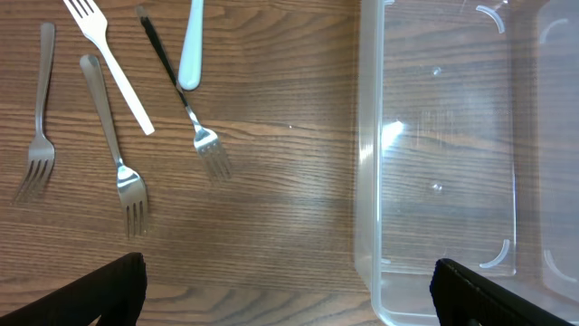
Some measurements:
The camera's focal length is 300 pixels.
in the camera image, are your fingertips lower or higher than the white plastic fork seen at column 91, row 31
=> In the camera image, the fingertips appear lower than the white plastic fork seen at column 91, row 31.
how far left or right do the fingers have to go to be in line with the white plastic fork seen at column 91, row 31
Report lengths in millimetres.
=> Roughly 202 millimetres left.
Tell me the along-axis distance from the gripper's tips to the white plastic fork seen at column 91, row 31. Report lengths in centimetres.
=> About 25.4 centimetres, forward only.
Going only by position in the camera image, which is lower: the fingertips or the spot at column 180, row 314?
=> In the camera image, the spot at column 180, row 314 appears lower than the fingertips.
